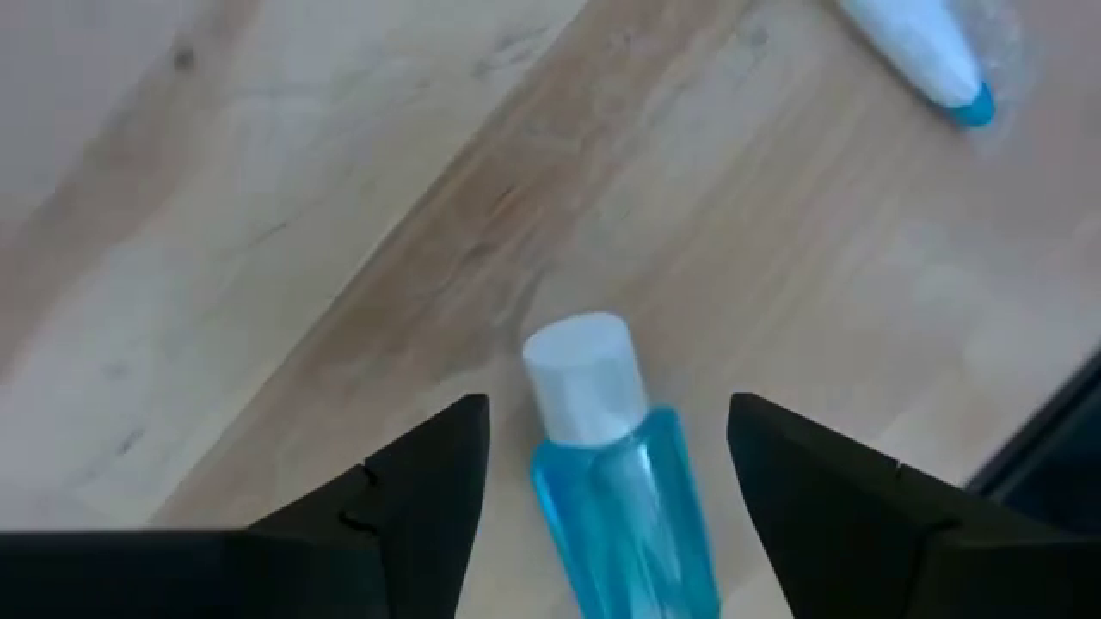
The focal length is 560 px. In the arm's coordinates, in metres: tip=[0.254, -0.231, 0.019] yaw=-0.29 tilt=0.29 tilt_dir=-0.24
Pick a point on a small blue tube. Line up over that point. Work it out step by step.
Small blue tube: at (608, 465)
Where the gripper would land: (588, 389)
Offset right in the picture ≈ 0.005 m
Offset up in the picture ≈ -0.019 m
Picture right, in the arm's axes = (cos(yaw), sin(yaw)) = (cos(-0.29), sin(-0.29)) = (0.958, -0.286)
Picture up, in the arm's axes = (-sin(yaw), cos(yaw)) = (0.286, 0.958)
Move = offset right * picture right + offset up * picture up = 0.005 * (0.958, -0.286) + (-0.019) * (0.286, 0.958) = (-0.001, -0.020) m
Goal = tip + move = (0.254, -0.231) + (-0.001, -0.020) = (0.253, -0.251) m
Distance to move = sqrt((-0.001)^2 + (-0.020)^2) = 0.02002 m
Already lined up (within 0.02 m)? 0.02002 >= 0.02, so no
